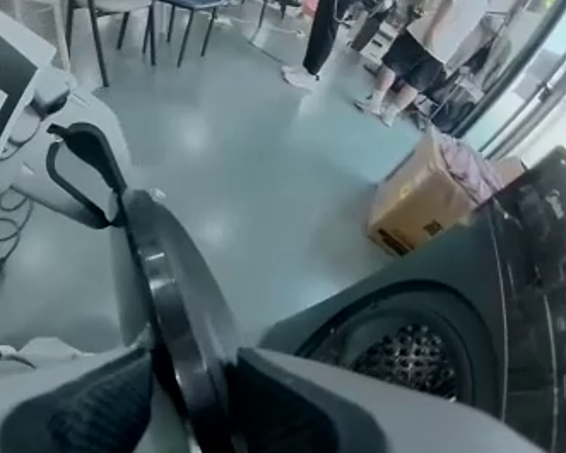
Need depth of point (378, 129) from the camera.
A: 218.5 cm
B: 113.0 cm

A: 218.5 cm

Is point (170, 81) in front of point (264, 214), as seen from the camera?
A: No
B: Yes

A: No

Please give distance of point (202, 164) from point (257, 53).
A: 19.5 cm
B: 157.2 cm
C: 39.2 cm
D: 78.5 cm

B: 157.2 cm

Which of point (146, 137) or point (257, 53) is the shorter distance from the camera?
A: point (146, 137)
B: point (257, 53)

A: point (146, 137)

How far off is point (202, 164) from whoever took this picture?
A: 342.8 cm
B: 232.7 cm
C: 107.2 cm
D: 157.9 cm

C: 107.2 cm

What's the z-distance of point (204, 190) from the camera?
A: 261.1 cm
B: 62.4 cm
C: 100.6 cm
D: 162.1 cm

C: 100.6 cm

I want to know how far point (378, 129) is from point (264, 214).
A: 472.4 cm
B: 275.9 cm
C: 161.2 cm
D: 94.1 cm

C: 161.2 cm

